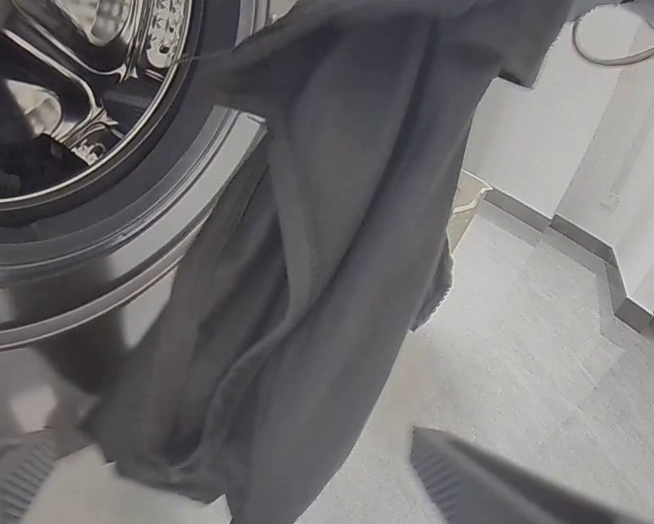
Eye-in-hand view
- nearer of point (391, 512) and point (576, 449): point (391, 512)
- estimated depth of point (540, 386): 99 cm
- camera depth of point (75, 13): 41 cm
